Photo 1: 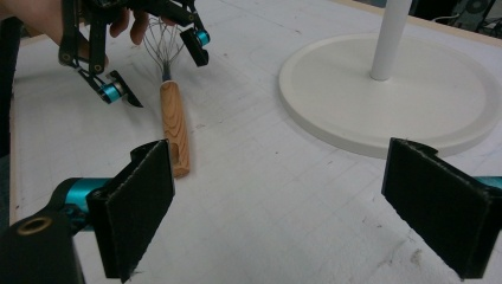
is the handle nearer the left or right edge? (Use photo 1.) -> left
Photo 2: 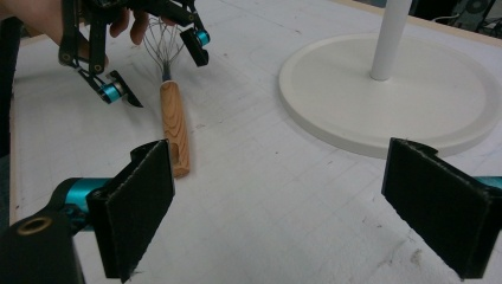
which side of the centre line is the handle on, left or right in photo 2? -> left
